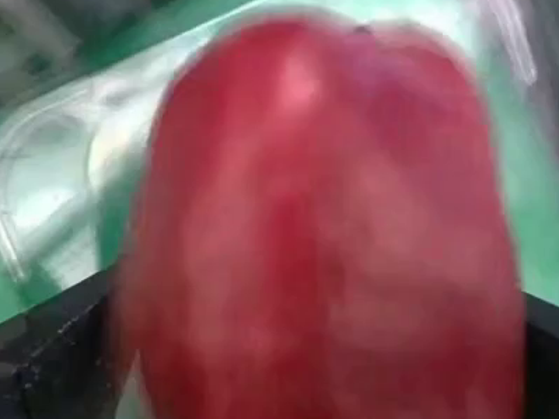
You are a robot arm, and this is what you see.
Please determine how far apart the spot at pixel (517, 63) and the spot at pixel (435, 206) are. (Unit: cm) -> Looks like 8.1 centimeters.
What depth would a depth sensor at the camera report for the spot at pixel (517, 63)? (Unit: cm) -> 12.7 centimeters, roughly.
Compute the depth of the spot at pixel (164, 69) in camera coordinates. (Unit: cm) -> 10.7 centimeters.
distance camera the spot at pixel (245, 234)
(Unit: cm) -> Roughly 6.6 centimeters.
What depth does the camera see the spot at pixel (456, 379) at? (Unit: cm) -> Looks like 6.5 centimeters.
